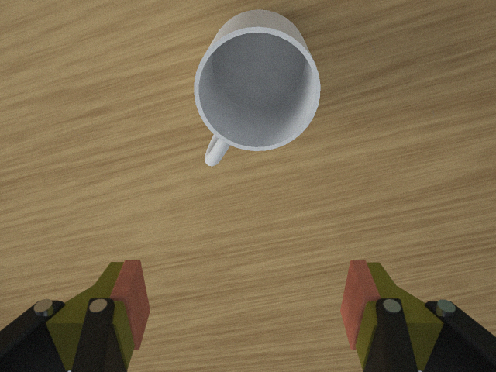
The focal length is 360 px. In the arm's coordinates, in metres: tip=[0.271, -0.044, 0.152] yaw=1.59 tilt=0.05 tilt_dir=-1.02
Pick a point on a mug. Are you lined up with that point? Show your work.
Mug: pixel (256, 84)
Where the gripper would land: (256, 92)
Error right in the image ≈ 0.000 m
Error up in the image ≈ 0.006 m
Image right, in the arm's axes = (cos(yaw), sin(yaw)) = (cos(1.59), sin(1.59)) = (-0.019, 1.000)
Image up, in the arm's axes = (-sin(yaw), cos(yaw)) = (-1.000, -0.019)
Move = error right * image right + error up * image up = 0.000 * (-0.019, 1.000) + 0.006 * (-1.000, -0.019) = (-0.006, 0.000) m
New position = tip + move = (0.271, -0.044) + (-0.006, 0.000) = (0.265, -0.044) m
Distance to move = sqrt((-0.006)^2 + 0.000^2) = 0.006 m
Lined up (within 0.02 m)? 0.006 < 0.02, so yes
